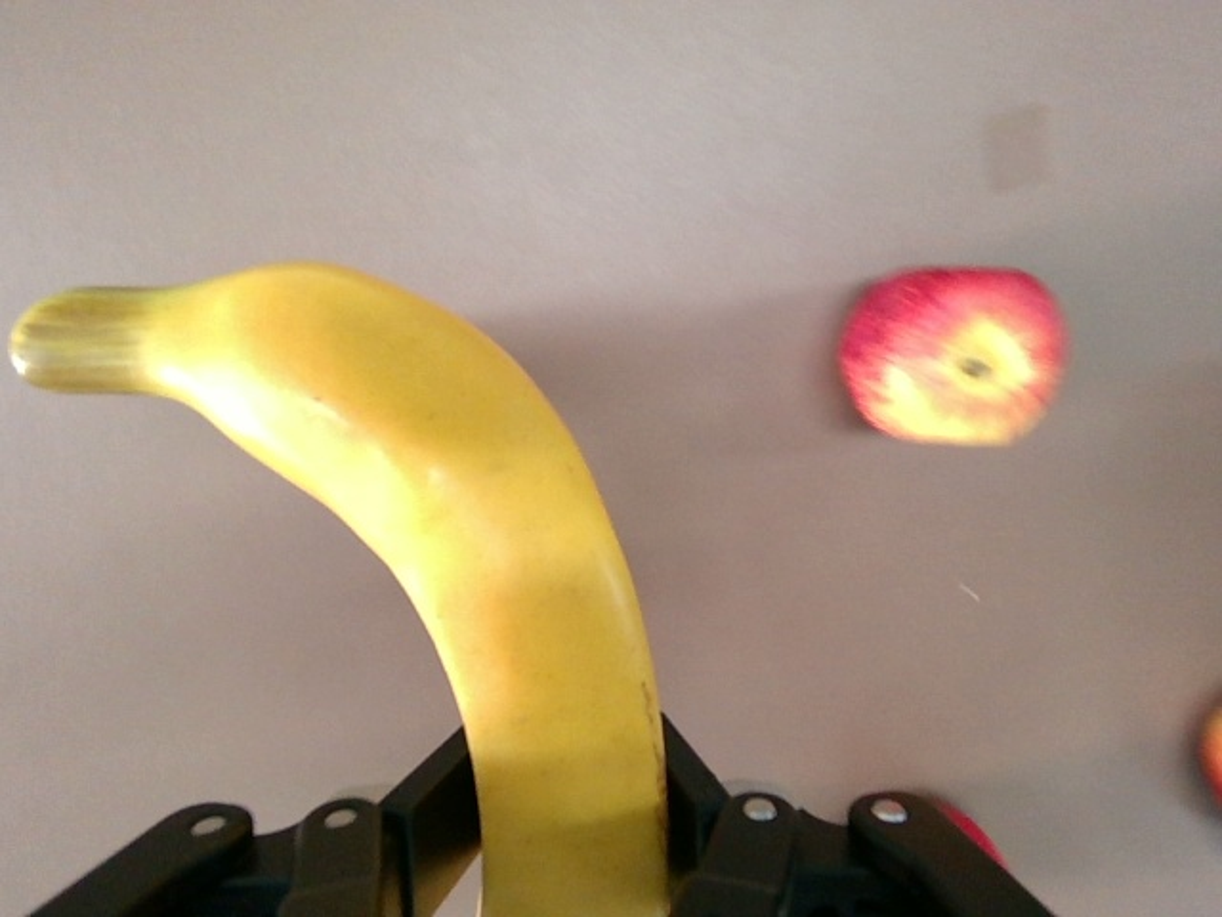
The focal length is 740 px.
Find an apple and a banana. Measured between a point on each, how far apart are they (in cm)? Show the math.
Apple: pixel (951, 352), depth ~ 25.0 cm
Banana: pixel (346, 381), depth ~ 10.8 cm
Offset in the image plane ~ 15.5 cm
Depth offset = 25.0 - 10.8 = 14.2 cm
Distance = sqrt(offset in the image plane**2 + depth offset**2) = sqrt(15.5**2 + 14.2**2) = 21.0 cm
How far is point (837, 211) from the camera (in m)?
0.29
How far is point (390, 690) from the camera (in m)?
0.34
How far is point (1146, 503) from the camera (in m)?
0.33
